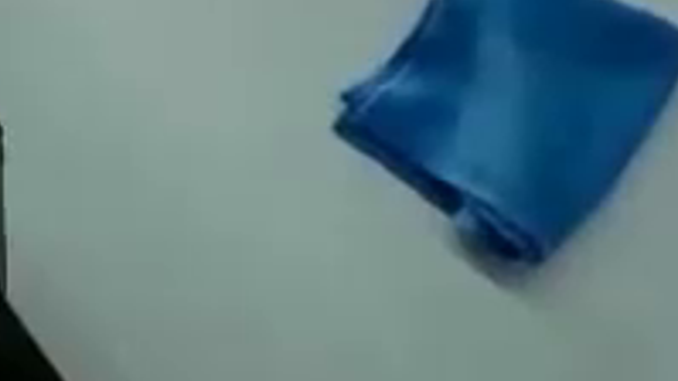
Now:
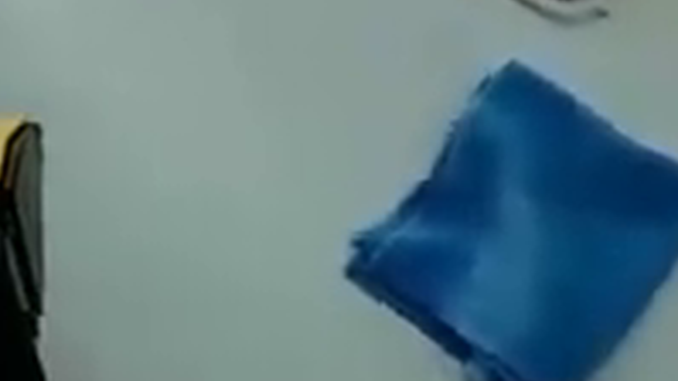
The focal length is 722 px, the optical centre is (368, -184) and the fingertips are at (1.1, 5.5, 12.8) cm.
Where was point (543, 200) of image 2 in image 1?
[528, 55]
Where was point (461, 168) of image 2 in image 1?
[446, 24]
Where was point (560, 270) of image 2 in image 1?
[547, 122]
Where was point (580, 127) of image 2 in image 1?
out of view
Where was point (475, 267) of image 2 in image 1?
[462, 119]
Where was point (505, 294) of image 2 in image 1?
[494, 145]
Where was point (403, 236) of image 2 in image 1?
[390, 90]
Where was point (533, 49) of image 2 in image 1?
out of view
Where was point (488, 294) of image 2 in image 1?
[476, 145]
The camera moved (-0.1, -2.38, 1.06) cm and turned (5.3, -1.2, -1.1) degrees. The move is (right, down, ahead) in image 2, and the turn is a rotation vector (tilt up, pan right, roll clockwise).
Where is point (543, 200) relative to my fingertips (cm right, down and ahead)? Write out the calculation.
Same point in image 1: (528, 55)
Lens distortion: too large to triangulate
Depth by eye ≈ 19.5 cm
Right of the camera ≈ 5.4 cm
Down from the camera ≈ 11.9 cm
From the fingertips = (right, down, depth) − fingertips = (5.4, 11.9, 19.5) − (1.1, 5.5, 12.8) = (4.3, 6.4, 6.7) cm
Would closing now pinch that exact spot? no
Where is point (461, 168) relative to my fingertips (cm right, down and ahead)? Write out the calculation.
Same point in image 1: (446, 24)
Lens distortion: too large to triangulate
Depth by eye ≈ 21.0 cm
Right of the camera ≈ 3.0 cm
Down from the camera ≈ 11.3 cm
From the fingertips = (right, down, depth) − fingertips = (3.0, 11.3, 21.0) − (1.1, 5.5, 12.8) = (1.9, 5.8, 8.2) cm
Would closing now pinch that exact spot? no
